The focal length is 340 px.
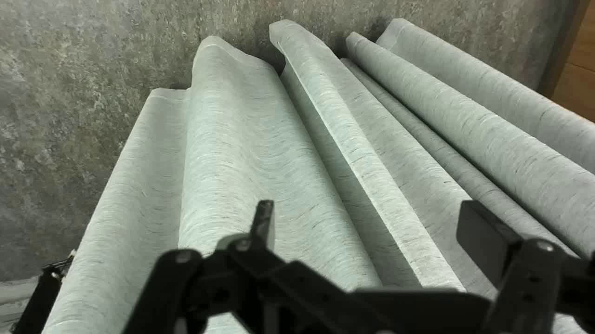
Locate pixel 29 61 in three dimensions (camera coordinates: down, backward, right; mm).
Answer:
(-338, -1080, -854)

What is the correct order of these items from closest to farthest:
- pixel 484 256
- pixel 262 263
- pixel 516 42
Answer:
pixel 262 263, pixel 484 256, pixel 516 42

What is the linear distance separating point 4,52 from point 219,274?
1351 mm

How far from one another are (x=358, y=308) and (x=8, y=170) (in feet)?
5.220

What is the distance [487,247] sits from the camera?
0.442 feet

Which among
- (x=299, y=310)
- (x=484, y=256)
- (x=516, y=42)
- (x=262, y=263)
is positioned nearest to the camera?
(x=299, y=310)

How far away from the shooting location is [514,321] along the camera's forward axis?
0.074 metres

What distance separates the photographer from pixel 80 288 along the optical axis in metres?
0.403

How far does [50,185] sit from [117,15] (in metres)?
0.715

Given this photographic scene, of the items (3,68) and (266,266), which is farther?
(3,68)

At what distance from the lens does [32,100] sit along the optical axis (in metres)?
1.142

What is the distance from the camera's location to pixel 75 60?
110.8 centimetres

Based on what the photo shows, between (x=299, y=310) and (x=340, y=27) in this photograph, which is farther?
(x=340, y=27)

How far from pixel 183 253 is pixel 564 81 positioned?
1734 mm

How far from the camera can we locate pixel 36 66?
109.4cm

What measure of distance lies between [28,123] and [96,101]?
0.240 m

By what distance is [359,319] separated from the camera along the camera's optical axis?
0.245 feet

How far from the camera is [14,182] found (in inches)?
50.33

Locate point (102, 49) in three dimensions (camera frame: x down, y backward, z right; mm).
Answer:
(-385, -1108, -638)

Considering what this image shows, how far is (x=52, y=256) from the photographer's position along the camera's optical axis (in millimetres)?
1502

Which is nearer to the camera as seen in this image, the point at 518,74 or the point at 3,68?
the point at 3,68

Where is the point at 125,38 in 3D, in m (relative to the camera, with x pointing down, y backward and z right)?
(-0.421, -1.107, -0.564)

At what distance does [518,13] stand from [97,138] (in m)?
1.693
